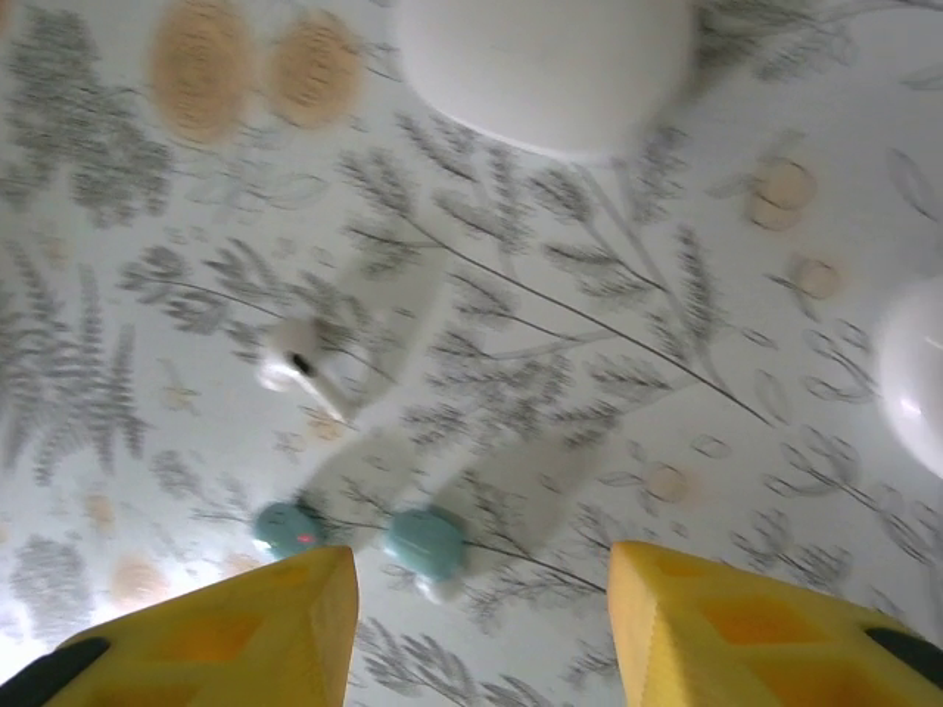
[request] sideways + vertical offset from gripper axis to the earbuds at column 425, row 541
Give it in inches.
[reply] Move the gripper 0.6 inches to the left and 1.5 inches down.
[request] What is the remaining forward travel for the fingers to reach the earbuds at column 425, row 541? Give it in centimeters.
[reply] Approx. 4.6 centimeters.
